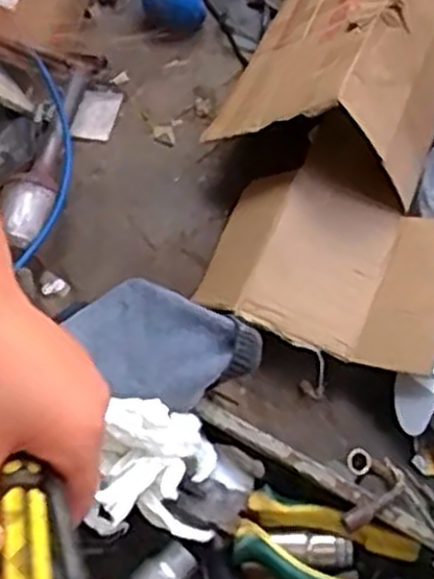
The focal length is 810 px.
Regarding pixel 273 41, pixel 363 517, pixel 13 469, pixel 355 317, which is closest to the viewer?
pixel 13 469

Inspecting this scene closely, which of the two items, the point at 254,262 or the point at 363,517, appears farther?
the point at 254,262

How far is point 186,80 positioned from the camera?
1693 mm

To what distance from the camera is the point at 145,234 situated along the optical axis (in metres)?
1.505

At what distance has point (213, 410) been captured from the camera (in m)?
0.593

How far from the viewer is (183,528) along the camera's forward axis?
22.44 inches

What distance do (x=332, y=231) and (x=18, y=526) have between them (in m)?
1.056

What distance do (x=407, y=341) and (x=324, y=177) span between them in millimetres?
401

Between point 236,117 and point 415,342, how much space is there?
0.510m

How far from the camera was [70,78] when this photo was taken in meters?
1.630

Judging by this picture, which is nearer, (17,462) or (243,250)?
(17,462)

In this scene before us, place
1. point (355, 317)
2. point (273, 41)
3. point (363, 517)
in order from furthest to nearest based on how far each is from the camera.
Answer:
point (273, 41) > point (355, 317) > point (363, 517)

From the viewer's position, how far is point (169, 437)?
55.8 centimetres

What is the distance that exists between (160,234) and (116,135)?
0.253 m

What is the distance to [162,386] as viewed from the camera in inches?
23.07

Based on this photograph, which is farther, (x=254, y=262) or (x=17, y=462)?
(x=254, y=262)

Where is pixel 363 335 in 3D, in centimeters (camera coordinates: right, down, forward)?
(23.5, 7.1, 129.5)

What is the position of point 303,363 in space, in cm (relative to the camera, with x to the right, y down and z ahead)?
(14.2, 11.8, 133.3)

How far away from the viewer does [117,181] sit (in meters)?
1.557

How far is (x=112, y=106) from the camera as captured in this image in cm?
163.0

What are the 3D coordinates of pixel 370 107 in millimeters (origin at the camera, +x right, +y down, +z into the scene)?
(244, -288, 1246)

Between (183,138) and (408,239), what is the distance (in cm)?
52.0

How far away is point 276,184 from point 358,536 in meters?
0.937
